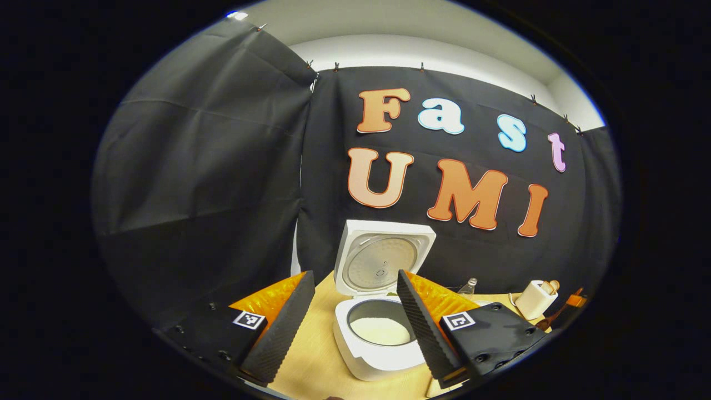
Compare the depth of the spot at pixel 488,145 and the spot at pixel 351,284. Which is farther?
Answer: the spot at pixel 488,145
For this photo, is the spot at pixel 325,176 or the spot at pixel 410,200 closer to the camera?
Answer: the spot at pixel 410,200
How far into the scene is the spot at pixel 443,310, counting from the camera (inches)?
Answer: 3.0 in
